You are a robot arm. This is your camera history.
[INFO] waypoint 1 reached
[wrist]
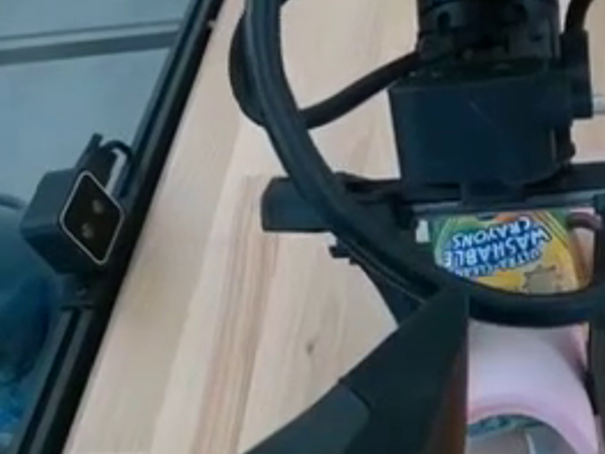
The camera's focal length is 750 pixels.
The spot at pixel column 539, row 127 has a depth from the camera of twenty-one centimetres.
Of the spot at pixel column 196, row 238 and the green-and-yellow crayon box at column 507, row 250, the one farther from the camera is the spot at pixel column 196, row 238.
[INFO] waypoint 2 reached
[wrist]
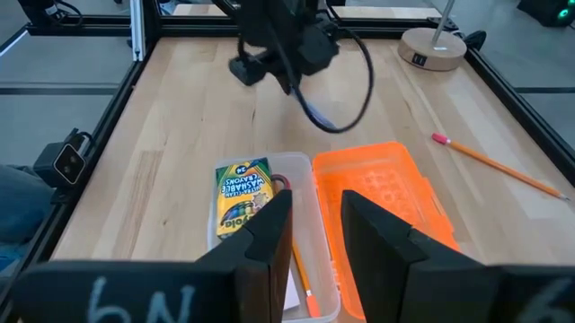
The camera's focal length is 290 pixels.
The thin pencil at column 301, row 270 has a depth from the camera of thirty-three centimetres.
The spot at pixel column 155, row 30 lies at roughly sixty-seven centimetres from the camera.
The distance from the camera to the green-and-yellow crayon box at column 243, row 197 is thirty-five centimetres.
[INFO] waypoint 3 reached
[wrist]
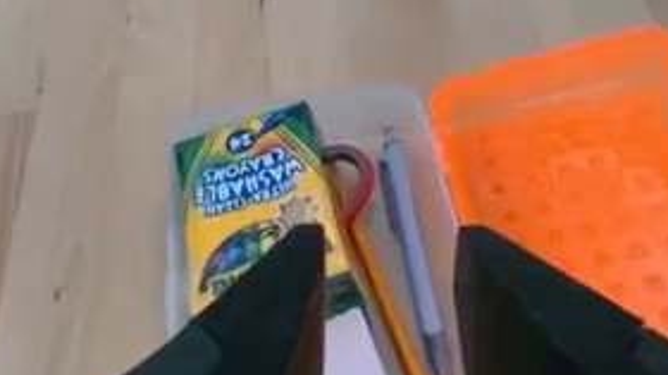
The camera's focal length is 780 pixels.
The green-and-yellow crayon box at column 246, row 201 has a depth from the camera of thirty-six centimetres.
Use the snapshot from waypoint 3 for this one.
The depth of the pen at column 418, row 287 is thirty-six centimetres.
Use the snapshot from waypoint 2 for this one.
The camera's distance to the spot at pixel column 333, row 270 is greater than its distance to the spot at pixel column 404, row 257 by twenty-eight centimetres.
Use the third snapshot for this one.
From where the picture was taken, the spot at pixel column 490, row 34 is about forty-seven centimetres away.
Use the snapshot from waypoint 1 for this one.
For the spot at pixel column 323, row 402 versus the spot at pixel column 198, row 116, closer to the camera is the spot at pixel column 323, row 402.
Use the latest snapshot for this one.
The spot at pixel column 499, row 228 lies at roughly thirty-nine centimetres from the camera.
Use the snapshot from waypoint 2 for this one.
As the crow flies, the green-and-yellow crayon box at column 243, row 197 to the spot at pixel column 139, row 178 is eighteen centimetres.
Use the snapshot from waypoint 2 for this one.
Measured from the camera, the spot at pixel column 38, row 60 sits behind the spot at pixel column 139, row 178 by one hundred fifty-five centimetres.
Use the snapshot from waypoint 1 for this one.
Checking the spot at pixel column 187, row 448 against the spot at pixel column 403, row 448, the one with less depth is the spot at pixel column 403, row 448.
